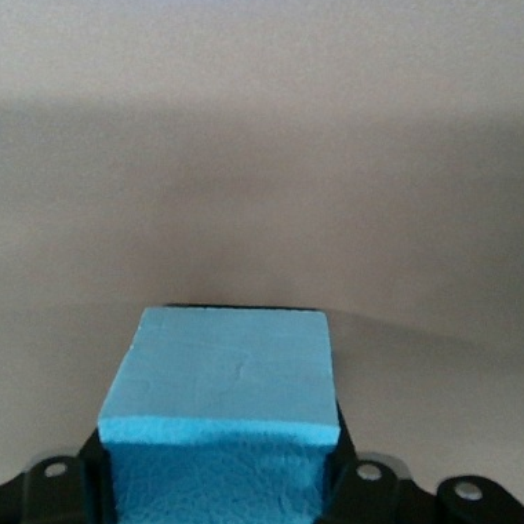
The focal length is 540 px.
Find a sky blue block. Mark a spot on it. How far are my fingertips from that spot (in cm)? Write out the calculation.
Where the fingertips would meet: at (227, 441), depth ≈ 16.4 cm
Sky blue block: at (218, 425), depth ≈ 12.4 cm
Ahead = object depth - fingertip depth = 12.4 - 16.4 = -4.0 cm
Right of the fingertips ≈ 0.0 cm
Down from the fingertips ≈ -1.9 cm
Distance = √(ahead² + right² + down²) = √((-4.0)² + 0.0² + (-1.9)²) = 4.4 cm
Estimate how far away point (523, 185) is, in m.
0.16
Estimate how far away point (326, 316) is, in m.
0.17
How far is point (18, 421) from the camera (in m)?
0.20
